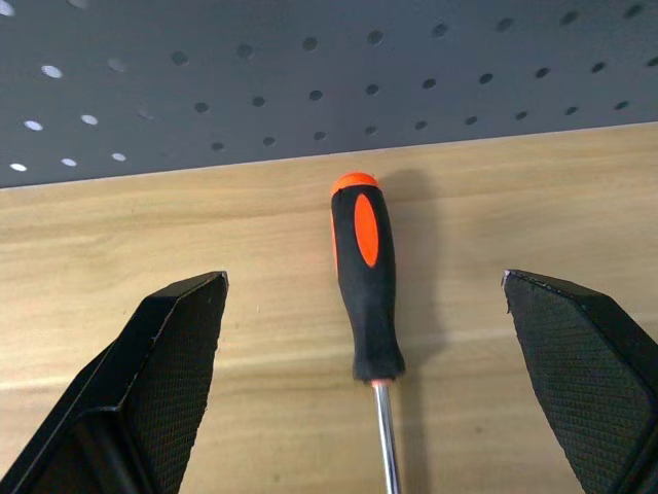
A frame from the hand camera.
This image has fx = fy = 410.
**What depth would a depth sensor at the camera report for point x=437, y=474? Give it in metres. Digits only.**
0.130

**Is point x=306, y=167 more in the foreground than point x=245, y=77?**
no

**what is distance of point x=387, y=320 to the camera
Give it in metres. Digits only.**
0.145

